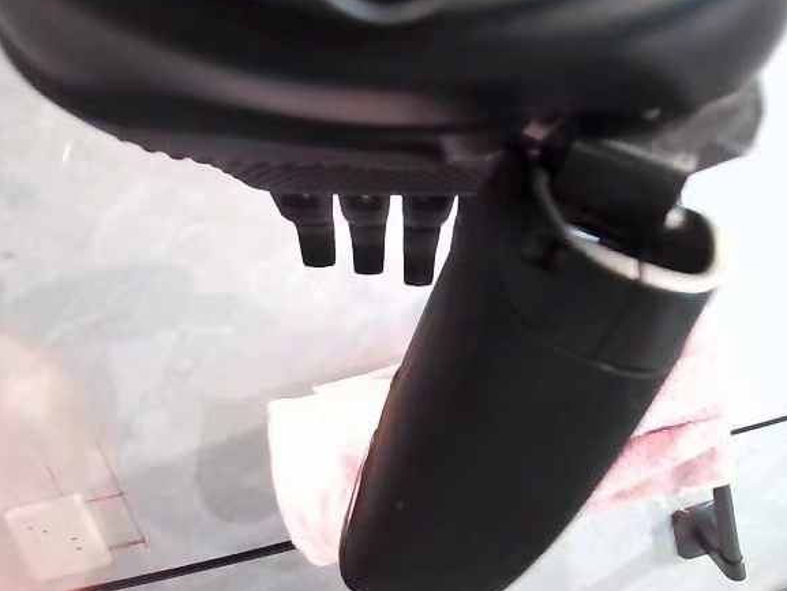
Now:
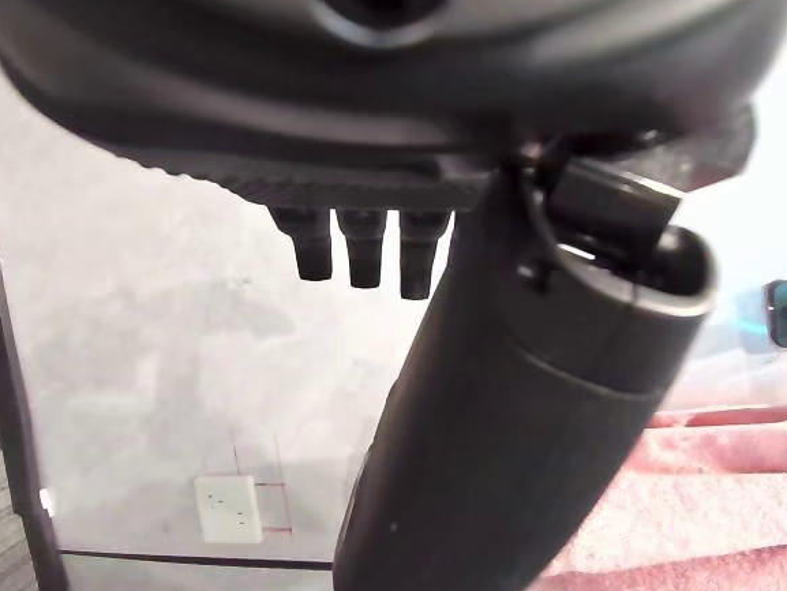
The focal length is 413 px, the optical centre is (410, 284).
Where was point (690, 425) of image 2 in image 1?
out of view
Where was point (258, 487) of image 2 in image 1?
moved
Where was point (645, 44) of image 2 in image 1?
moved
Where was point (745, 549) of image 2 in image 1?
out of view
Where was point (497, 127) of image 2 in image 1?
on the gripper
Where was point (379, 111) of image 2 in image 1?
moved
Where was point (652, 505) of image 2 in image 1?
out of view
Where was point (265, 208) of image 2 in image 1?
moved
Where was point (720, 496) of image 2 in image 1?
out of view
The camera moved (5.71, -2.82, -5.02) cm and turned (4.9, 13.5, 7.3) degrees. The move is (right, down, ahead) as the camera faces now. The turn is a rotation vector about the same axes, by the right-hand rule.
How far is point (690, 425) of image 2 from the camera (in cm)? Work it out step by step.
Same point in image 1: out of view, so can't triangulate
Depth by eye ≈ 61.9 cm
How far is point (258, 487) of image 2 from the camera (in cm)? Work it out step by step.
Same point in image 1: it moved, so can't triangulate
Depth by eye ≈ 6.4 cm
